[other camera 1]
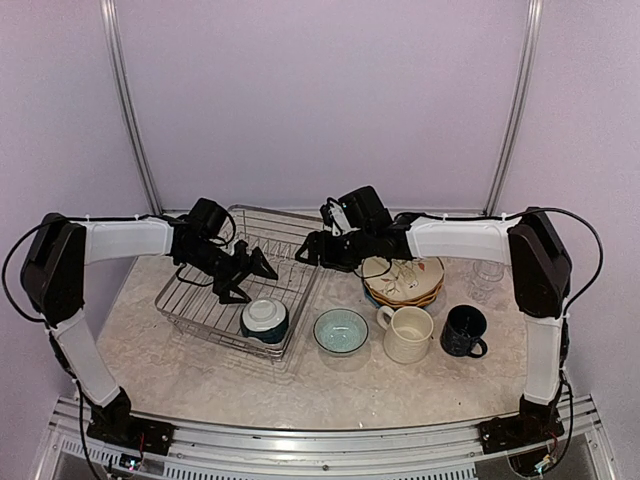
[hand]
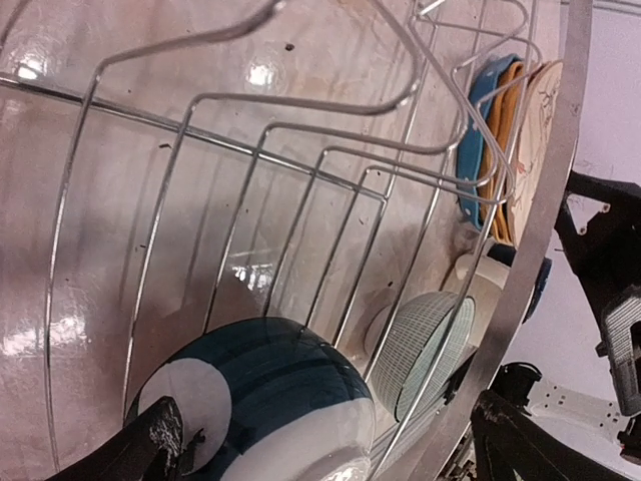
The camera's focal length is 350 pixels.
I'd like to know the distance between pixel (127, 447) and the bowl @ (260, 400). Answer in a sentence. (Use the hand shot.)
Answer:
Pixel (127, 447) and the bowl @ (260, 400) are 4.4 centimetres apart.
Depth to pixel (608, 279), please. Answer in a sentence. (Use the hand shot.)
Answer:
Along the camera's viewing axis, pixel (608, 279) is 15.7 centimetres out.
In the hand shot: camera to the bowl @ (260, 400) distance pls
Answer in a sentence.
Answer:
The bowl @ (260, 400) appears at a camera distance of 9.9 centimetres.
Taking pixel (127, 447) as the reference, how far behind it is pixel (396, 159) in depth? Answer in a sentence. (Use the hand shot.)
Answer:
Relative to the camera, pixel (396, 159) is deeper than pixel (127, 447) by 16.3 centimetres.
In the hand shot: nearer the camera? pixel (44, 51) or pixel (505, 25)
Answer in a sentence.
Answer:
Between pixel (44, 51) and pixel (505, 25), the one more in the foreground is pixel (44, 51).
